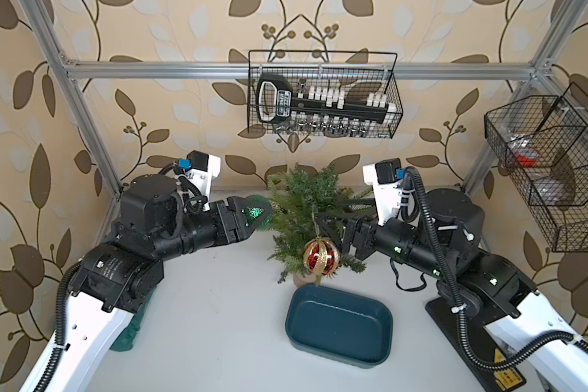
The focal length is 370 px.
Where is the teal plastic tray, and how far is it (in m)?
(339, 325), 0.928 m
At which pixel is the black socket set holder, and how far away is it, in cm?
(326, 109), 85.2 cm
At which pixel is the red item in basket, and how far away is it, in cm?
(524, 162), 83.6 cm
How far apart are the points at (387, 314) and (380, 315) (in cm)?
1.6
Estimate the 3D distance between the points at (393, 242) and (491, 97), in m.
0.744
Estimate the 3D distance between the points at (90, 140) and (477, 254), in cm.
106.0
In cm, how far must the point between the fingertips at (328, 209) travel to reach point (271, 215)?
10.3
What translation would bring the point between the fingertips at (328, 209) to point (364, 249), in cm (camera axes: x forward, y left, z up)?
-8.0, -4.1, -6.2
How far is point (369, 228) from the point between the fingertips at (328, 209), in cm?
11.4
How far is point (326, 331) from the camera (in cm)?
92.0
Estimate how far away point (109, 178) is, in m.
1.214
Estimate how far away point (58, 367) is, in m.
0.394
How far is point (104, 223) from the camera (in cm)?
121.8
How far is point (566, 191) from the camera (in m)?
0.815
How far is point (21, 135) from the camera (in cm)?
81.7
